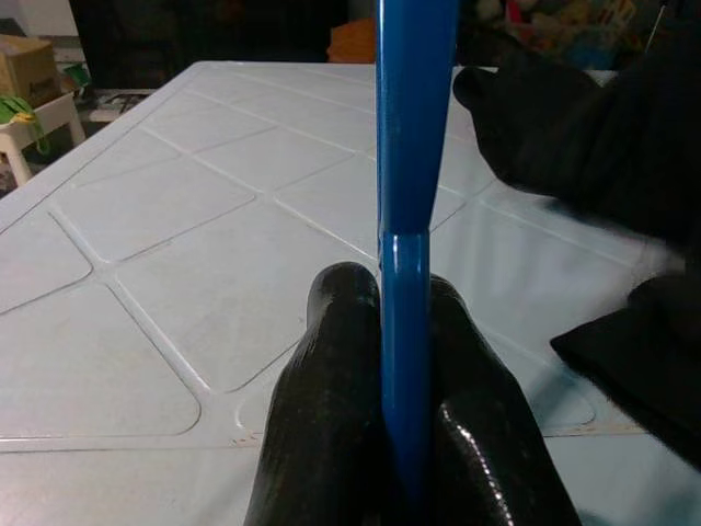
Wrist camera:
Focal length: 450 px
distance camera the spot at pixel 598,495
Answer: 0.136m.
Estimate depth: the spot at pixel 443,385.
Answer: Depth: 0.061m.
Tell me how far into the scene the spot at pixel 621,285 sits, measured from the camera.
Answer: It's about 0.234m away.
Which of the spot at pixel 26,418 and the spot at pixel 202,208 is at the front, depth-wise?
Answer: Should be the spot at pixel 26,418.
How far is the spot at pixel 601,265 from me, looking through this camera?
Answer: 0.249m.
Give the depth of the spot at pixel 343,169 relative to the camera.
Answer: I'd say 0.352m.
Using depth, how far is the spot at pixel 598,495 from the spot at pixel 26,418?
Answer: It's about 0.187m.
